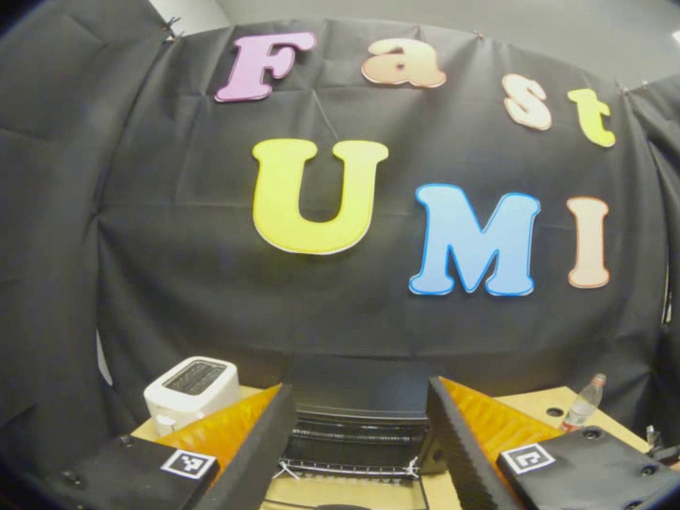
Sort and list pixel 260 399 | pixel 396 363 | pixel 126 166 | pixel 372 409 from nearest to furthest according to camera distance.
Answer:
pixel 260 399 → pixel 372 409 → pixel 396 363 → pixel 126 166

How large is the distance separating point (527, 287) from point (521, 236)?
0.16 m

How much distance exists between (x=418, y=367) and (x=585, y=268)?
0.60 m

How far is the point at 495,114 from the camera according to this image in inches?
27.36

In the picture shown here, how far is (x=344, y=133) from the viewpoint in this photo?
2.390 feet

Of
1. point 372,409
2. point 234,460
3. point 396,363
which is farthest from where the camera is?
point 396,363

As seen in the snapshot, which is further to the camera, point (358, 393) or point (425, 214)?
point (425, 214)

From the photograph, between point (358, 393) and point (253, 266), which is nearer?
point (358, 393)

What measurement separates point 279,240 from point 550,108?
954 mm

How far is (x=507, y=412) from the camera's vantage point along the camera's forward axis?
0.09 meters

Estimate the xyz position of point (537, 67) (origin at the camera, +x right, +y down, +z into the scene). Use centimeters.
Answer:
(67.9, -74.4, 67.3)

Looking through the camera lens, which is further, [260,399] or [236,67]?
[236,67]

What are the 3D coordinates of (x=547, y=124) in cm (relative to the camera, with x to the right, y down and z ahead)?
(63.4, -46.0, 67.8)

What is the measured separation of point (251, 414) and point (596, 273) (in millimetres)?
971

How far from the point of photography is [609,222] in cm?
65.4

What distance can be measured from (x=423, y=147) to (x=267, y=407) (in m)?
0.76

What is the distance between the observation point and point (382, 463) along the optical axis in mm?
432

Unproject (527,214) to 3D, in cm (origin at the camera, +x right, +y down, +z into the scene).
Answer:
(50.5, -12.5, 69.0)

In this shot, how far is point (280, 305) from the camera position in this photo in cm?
73.5

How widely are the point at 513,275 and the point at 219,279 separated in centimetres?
76.8

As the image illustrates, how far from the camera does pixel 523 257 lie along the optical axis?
69.1 centimetres

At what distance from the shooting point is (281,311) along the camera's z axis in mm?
735

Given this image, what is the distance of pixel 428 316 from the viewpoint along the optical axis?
0.72 m
